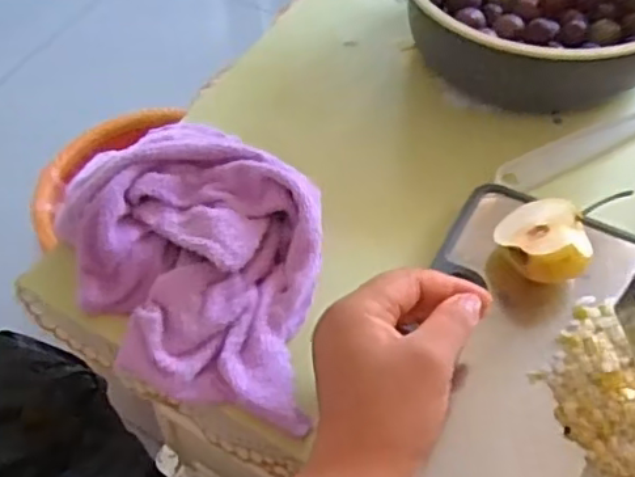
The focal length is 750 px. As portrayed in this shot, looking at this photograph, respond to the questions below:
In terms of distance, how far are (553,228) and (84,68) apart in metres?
1.575

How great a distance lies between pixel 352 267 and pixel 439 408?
8.42 inches

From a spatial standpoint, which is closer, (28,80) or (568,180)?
(568,180)

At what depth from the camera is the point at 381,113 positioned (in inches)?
23.65

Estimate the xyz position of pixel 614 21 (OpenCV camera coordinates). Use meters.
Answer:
(0.228, -0.166, 0.588)

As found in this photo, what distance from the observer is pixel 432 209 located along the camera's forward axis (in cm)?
56.5

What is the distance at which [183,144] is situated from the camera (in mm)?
495

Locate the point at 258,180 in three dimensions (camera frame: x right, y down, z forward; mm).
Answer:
(-37, -37, 477)

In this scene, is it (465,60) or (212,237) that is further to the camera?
(465,60)

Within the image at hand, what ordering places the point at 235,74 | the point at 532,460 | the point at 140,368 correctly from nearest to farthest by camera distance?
the point at 532,460
the point at 140,368
the point at 235,74

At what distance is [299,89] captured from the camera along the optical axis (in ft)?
2.042

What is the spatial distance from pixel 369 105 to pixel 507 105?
10.6 cm

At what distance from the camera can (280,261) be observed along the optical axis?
19.04 inches

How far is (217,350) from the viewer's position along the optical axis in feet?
1.454

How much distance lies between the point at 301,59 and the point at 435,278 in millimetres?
310

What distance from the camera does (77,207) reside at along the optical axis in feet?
1.556

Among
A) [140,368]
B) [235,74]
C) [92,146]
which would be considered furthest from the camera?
[92,146]

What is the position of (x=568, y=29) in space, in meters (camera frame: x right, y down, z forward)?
(0.189, -0.157, 0.575)

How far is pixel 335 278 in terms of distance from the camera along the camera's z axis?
0.543 m

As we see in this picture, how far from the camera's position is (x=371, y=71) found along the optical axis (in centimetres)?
61.8

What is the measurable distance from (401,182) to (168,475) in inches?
16.16

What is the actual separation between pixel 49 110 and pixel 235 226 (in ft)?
4.753

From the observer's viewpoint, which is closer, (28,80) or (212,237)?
(212,237)
